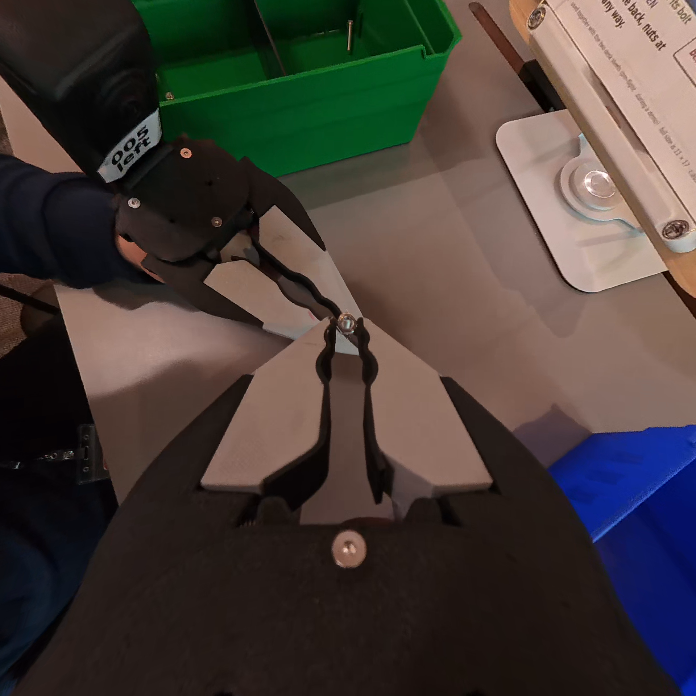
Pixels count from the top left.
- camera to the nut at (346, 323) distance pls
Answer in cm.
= 15.1
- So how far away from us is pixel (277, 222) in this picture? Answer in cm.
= 17.5
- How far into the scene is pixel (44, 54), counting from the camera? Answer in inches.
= 3.2
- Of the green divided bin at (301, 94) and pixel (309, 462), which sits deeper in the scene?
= green divided bin at (301, 94)
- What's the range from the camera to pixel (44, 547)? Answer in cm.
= 30.6
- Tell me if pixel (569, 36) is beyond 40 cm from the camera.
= no
